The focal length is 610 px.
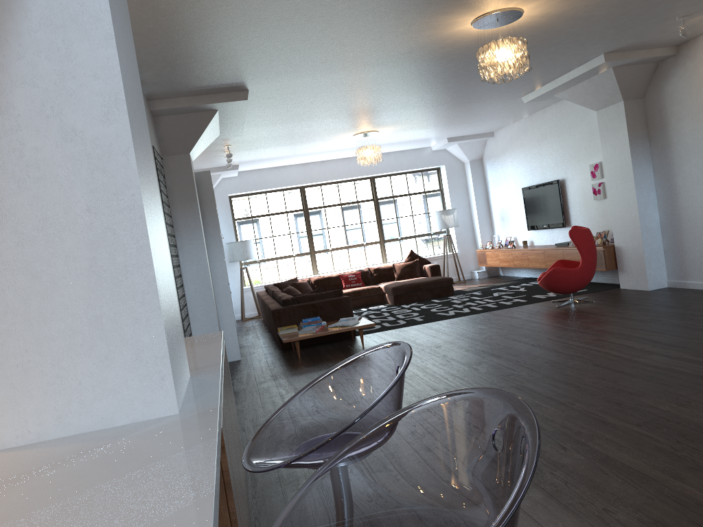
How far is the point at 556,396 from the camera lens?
4256 mm

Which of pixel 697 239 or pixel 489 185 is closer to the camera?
pixel 697 239

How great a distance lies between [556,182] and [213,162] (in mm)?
5946

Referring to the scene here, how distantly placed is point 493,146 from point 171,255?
8.47 meters

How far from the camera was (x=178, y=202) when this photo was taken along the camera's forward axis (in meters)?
6.90

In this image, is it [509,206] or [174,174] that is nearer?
[174,174]

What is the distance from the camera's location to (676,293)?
7.61 m

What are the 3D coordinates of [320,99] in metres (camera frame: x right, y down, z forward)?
(-0.36, -1.95, 7.22)

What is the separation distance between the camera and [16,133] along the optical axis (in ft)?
5.89

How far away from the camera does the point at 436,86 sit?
752 cm

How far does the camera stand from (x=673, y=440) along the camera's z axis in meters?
3.20

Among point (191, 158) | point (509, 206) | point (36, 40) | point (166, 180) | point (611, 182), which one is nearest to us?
point (36, 40)

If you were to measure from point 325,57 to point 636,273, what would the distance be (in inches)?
210

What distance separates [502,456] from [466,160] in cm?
1264

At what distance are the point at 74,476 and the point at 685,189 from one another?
796 centimetres

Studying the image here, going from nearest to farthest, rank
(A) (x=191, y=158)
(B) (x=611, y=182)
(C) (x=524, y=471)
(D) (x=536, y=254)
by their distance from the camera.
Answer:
(C) (x=524, y=471) < (A) (x=191, y=158) < (B) (x=611, y=182) < (D) (x=536, y=254)

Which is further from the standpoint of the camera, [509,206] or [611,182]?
[509,206]

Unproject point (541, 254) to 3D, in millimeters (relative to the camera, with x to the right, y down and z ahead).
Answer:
(3253, -147, 10434)

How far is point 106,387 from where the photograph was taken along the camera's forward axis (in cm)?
185

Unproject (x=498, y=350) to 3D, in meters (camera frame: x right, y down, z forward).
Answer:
(1.44, 0.85, 5.94)

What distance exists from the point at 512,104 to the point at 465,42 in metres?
4.07

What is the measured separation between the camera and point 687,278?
7816 millimetres

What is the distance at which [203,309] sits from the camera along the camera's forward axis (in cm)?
697
